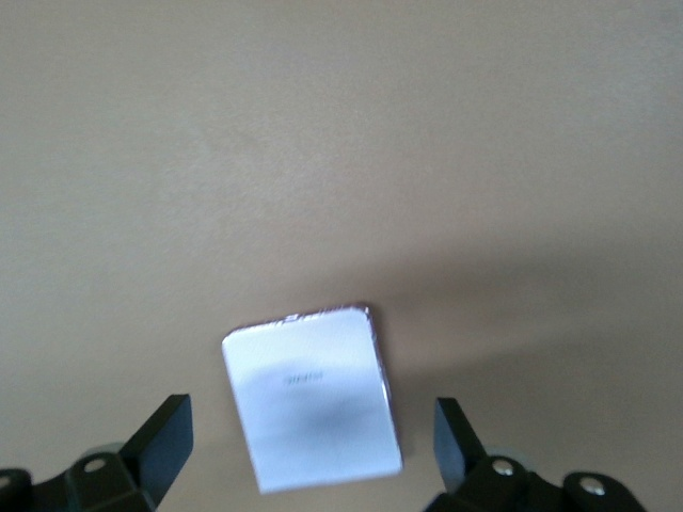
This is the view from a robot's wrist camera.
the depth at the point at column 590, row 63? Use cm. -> 19.9 cm.
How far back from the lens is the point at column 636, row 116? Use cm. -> 19.9 cm.
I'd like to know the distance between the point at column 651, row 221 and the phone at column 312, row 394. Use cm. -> 18.9 cm.
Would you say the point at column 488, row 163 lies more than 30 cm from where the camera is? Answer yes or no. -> No.
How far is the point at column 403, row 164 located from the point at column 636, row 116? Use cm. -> 11.5 cm.
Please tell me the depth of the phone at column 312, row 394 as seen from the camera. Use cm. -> 20.7 cm.
